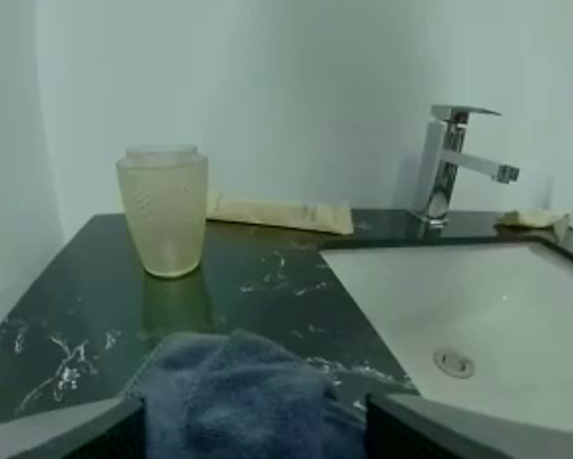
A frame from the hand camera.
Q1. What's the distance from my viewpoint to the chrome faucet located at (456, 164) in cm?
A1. Around 39.3 centimetres

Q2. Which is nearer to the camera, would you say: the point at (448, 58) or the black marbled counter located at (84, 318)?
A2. The black marbled counter located at (84, 318)

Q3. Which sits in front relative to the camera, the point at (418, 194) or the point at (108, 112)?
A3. The point at (108, 112)

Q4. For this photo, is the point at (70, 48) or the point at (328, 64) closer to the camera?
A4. The point at (70, 48)

